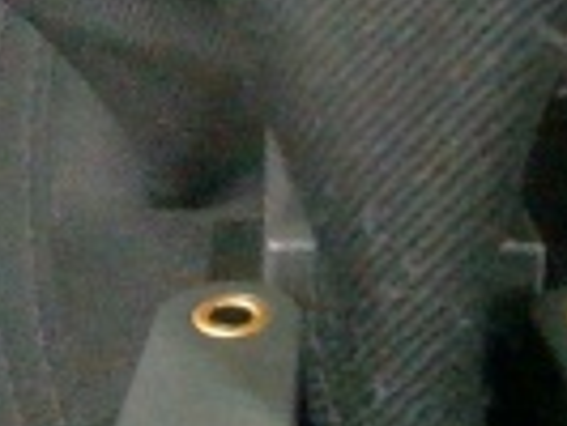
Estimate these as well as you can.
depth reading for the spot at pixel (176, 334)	8cm.
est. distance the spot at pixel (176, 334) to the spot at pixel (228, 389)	1cm.
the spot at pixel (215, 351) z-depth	7cm.
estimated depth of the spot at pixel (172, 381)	7cm.
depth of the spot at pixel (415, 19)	6cm.
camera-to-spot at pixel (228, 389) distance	7cm.
